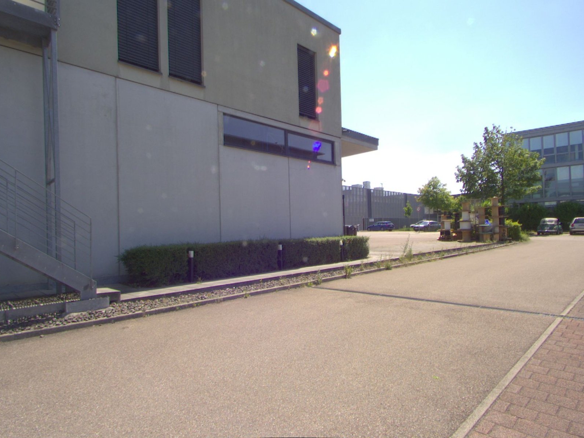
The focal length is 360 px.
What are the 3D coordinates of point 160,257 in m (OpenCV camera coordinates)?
(-2.95, 0.83, 8.08)

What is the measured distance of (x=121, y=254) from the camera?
8576 millimetres

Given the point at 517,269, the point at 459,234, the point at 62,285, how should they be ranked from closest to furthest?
1. the point at 62,285
2. the point at 517,269
3. the point at 459,234

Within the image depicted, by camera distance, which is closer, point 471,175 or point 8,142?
point 8,142

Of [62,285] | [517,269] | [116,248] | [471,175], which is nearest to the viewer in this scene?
[62,285]

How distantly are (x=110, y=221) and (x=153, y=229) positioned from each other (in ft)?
3.39

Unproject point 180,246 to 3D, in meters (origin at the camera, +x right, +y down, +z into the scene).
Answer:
(-2.65, 0.64, 8.56)

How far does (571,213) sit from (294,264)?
37272mm

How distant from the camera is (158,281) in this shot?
8.11m

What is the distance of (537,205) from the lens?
3755 centimetres

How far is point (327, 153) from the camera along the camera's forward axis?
14951 millimetres

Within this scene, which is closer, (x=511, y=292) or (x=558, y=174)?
(x=511, y=292)

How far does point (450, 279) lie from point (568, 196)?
129ft

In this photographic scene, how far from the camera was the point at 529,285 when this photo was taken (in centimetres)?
826

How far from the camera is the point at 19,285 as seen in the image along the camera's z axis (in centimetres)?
722

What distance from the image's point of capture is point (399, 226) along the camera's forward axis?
62.2 m

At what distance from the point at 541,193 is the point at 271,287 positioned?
43138 mm

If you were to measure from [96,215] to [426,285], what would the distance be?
26.0 ft

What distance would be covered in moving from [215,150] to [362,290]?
19.0ft

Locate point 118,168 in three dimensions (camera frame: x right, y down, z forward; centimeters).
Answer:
(-419, -119, 871)

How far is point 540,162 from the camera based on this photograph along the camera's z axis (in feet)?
111

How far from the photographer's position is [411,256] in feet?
44.9

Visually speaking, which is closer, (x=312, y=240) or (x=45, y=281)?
(x=45, y=281)
